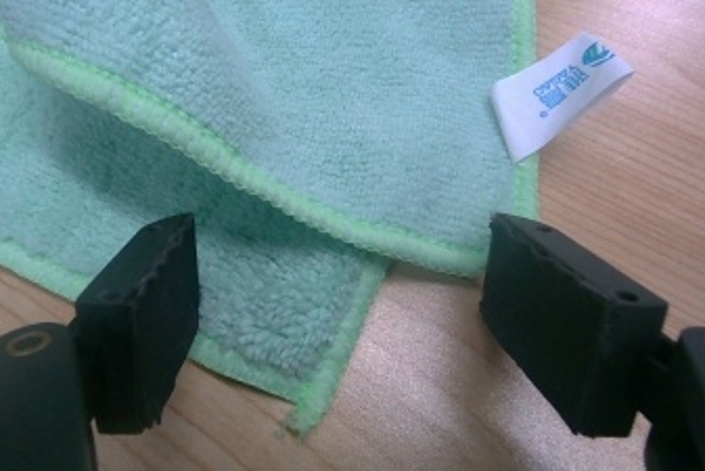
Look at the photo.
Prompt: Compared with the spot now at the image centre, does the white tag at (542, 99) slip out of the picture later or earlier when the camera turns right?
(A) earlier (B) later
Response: (B)

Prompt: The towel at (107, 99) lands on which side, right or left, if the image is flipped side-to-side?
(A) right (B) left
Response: (A)

